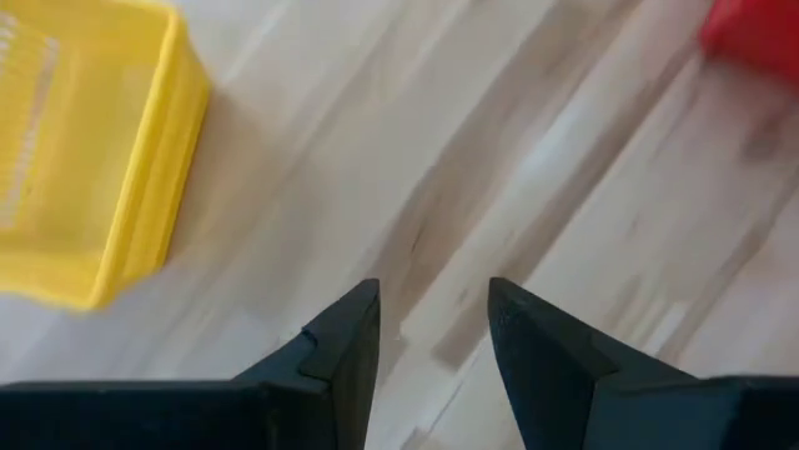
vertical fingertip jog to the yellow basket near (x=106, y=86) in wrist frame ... Up 5.3 centimetres
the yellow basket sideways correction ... Left 19.8 centimetres
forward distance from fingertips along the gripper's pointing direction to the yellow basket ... 17.0 centimetres
